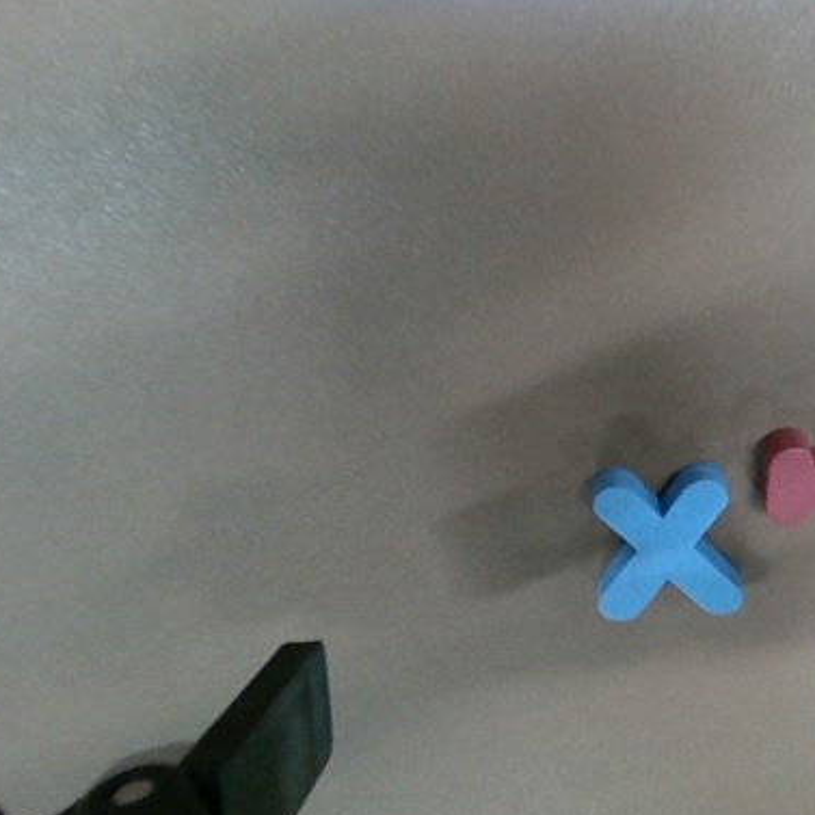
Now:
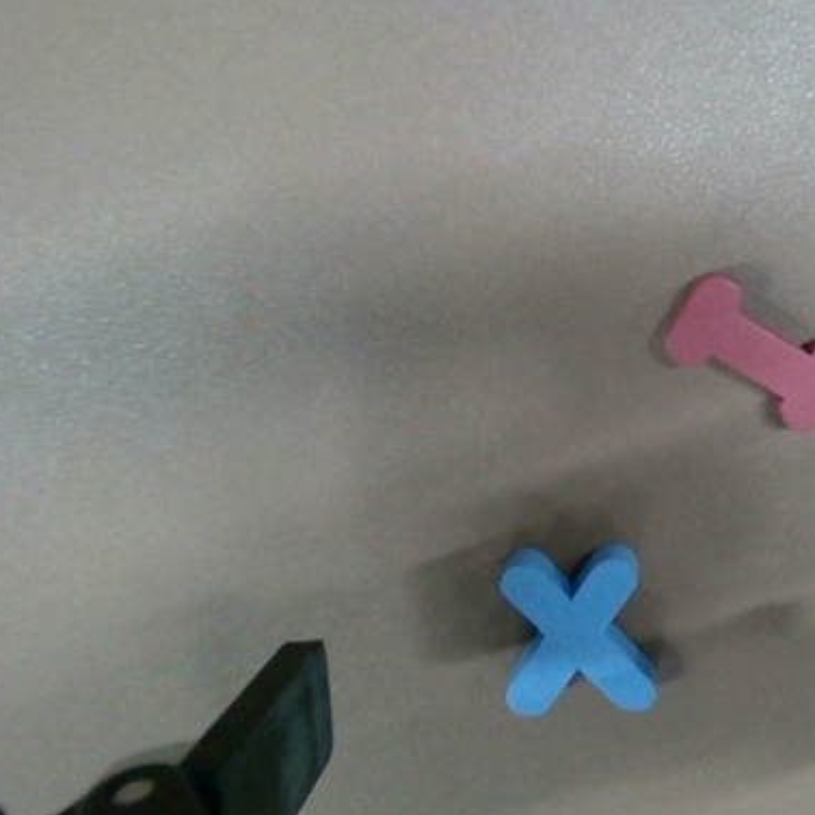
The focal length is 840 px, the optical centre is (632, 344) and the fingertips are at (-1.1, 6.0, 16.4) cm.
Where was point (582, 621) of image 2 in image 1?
[673, 536]
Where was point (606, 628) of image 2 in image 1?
[696, 542]
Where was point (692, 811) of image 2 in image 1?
[771, 694]
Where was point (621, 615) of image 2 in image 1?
[710, 530]
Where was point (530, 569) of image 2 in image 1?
[621, 490]
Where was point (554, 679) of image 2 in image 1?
[645, 589]
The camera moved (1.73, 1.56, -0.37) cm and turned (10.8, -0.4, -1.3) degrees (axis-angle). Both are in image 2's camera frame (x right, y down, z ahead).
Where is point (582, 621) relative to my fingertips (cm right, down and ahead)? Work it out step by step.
In image 1: (673, 536)
Lens distortion: small
Without the rotation = (673, 536) rotated by (-10.8, 0.4, 1.3) degrees = (675, 713)
Parallax in x = 675 - 582 = 93 px
Pixels from centre = 675 - 632 = 43 px
Depth = (focal length × move right - pixels from centre × move ahead) / parallax = (840 × 1.73 - 43 × (-0.37)) / 93 = (1453.2 - (-15.91)) / 93 = 1469.11 / 93 = 15.8 cm
Right of the camera = (x - centre x) × depth / focal length = (582 - 632) × 15.8 / 840 = -0.9 cm
Down from the camera = (y - centre y) × depth / focal length = (621 - 344) × 15.8 / 840 = 5.2 cm
Offset = (right, down, depth) - fingertips = (-0.9, 5.2, 15.8) - (-1.1, 6.0, 16.4) = (0.2, -0.8, -0.6) cm
Would the fingertips close on that exact spot? yes
